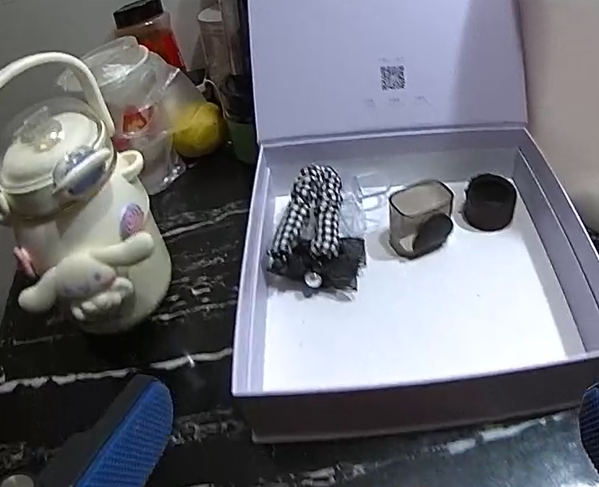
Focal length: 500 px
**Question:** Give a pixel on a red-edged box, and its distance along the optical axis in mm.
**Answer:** I can't find the red-edged box in this picture.

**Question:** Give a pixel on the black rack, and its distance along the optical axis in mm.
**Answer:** I can't see the black rack here.

**Question:** How far away from the viewer does the cream kettle-shaped bottle sit? Tell me briefly.
**Answer:** About 275 millimetres.

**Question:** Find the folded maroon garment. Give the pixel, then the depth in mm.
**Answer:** I can't see the folded maroon garment here.

**Question:** Let me know the depth of the surface at [526, 409]. Answer in a sentence.
**Answer:** The surface at [526, 409] sits about 261 millimetres away.

**Question:** the depth at the black marble table at [226, 467]? Tell me briefly.
**Answer:** 272 millimetres or so.

**Question:** Kindly provide the distance between the surface at [565, 274] and the open white box at [415, 345]. Tell me briefly.
**Answer:** 120 millimetres or so.

